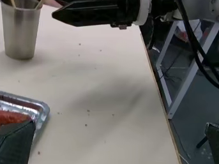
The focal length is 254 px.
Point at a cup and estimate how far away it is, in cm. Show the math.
Position in the image: (21, 26)
Endpoints: (2, 27), (37, 27)
Span in the image = 37 - 2 = 35 px
True span: about 5.4 cm
Distance from the camera = focal length * true span / span in the image = 254 * 5.4 / 35 = 39.2 cm
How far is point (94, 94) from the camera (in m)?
0.37
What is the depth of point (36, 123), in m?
0.29
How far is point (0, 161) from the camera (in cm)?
6.8
